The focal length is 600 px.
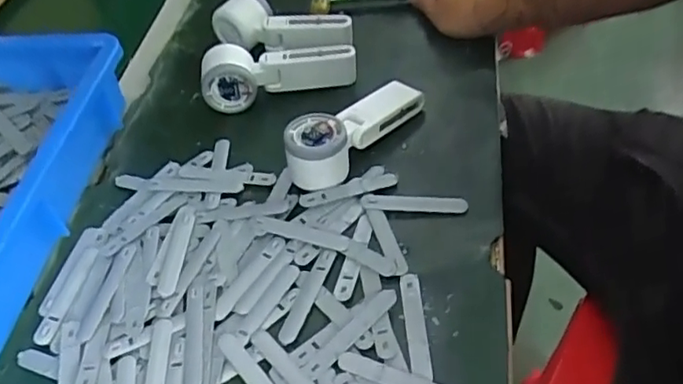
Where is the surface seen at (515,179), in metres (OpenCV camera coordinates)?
(0.188, -0.013, 0.650)

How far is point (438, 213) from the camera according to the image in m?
0.537

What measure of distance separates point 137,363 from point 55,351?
0.234ft

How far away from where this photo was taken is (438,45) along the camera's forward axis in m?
0.722

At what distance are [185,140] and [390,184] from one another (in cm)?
22.8

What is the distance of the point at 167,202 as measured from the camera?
56.1 centimetres

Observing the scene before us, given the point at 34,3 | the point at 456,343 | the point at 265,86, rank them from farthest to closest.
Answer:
the point at 34,3 → the point at 265,86 → the point at 456,343

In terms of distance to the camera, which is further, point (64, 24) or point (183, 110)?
point (64, 24)

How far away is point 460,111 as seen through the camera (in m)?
0.620

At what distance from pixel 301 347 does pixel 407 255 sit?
121 millimetres

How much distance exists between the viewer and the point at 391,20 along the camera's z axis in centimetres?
74.2

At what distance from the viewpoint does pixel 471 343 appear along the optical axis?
455mm

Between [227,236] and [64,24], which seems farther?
[64,24]

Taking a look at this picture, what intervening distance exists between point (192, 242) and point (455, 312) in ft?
0.780

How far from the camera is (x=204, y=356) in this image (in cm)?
45.4

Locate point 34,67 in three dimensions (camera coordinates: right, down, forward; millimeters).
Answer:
(-309, -126, 611)

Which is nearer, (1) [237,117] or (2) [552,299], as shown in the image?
(1) [237,117]

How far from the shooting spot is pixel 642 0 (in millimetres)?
502

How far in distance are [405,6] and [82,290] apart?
49.1cm

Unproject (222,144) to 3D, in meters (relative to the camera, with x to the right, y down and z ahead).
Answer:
(-0.120, -0.047, 0.607)

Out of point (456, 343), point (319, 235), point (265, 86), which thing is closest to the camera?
point (456, 343)

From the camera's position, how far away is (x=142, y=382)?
44.8cm

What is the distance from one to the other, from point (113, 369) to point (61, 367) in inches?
1.61
